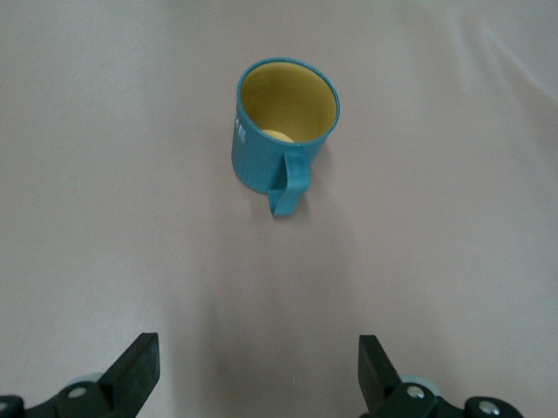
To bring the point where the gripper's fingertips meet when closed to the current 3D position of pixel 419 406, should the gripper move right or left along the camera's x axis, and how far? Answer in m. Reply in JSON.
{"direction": "right", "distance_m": 0.050}

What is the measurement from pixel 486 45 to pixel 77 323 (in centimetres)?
61.6

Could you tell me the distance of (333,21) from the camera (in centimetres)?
44.7

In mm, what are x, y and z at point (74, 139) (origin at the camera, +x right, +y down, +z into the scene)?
(-190, -67, 308)

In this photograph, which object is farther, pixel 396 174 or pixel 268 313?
pixel 396 174

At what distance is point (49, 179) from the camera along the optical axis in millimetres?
290

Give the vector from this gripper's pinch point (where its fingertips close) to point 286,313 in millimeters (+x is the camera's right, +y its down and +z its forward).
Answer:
(14, 24, 125)

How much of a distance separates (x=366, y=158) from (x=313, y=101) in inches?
4.38

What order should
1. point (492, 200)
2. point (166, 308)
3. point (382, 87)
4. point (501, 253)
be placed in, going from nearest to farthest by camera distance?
1. point (166, 308)
2. point (501, 253)
3. point (492, 200)
4. point (382, 87)

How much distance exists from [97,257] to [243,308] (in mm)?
127

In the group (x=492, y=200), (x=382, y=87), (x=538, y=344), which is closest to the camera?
(x=538, y=344)

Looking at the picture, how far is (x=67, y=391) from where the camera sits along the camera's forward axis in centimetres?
10.3

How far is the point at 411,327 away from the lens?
30.7 cm

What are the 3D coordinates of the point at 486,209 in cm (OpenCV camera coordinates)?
(23.2, -0.4, 37.9)

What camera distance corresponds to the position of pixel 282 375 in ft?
0.885

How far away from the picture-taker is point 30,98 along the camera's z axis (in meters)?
0.314

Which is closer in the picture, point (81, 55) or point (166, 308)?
point (166, 308)

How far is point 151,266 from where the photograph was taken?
28.0 cm

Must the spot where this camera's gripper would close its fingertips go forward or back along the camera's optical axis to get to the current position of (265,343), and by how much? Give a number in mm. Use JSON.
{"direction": "forward", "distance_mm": 112}

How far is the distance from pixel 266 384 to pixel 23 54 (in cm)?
38.5

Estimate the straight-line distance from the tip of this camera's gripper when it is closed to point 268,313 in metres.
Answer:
0.124

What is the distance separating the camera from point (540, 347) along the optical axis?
32.7cm

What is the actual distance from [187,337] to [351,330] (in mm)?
139

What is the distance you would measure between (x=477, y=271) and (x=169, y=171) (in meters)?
0.323

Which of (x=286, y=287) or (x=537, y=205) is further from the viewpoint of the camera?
(x=537, y=205)

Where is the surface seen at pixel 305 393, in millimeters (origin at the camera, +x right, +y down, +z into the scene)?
(19, 144, 268)

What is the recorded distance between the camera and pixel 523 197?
0.397 metres
